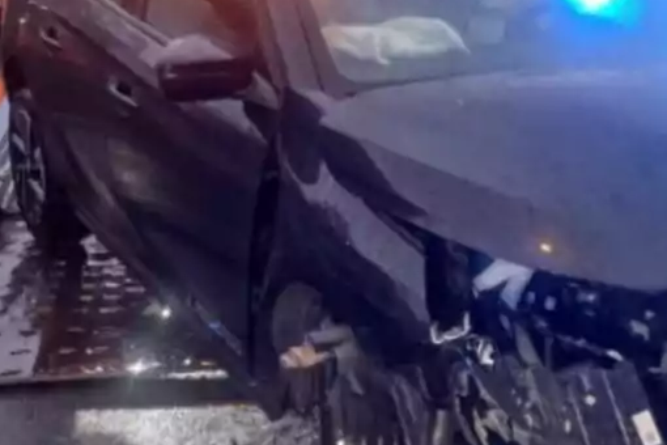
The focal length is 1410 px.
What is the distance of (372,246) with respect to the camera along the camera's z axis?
354 centimetres

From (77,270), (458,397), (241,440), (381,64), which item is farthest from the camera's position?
(77,270)

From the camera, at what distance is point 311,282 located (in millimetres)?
3826

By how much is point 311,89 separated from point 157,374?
1.77 meters

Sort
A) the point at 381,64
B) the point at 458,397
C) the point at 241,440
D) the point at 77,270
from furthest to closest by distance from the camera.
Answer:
the point at 77,270
the point at 241,440
the point at 381,64
the point at 458,397

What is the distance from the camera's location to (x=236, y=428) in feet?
16.3

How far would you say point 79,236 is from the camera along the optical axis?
6.48 meters

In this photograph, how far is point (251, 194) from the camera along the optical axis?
4122 millimetres

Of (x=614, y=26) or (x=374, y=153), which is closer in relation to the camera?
(x=374, y=153)

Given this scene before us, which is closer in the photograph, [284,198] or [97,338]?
[284,198]

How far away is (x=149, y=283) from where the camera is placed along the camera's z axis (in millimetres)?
5185

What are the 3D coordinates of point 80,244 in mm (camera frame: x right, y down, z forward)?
(-1148, 96, 6629)

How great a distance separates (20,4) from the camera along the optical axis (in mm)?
6449

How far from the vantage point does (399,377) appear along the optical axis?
3578 mm

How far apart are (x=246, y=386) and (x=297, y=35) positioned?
107 centimetres

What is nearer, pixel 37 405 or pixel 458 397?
pixel 458 397

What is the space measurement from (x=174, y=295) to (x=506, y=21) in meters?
1.47

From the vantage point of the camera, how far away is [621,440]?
3.10m

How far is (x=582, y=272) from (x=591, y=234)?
0.29ft

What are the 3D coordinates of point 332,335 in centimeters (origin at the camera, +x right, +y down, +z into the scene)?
(0, 29, 370)

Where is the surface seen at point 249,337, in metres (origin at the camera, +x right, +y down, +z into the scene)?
(-0.25, 0.34, 4.26)

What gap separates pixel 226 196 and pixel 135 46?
0.94m

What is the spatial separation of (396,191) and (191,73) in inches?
32.3
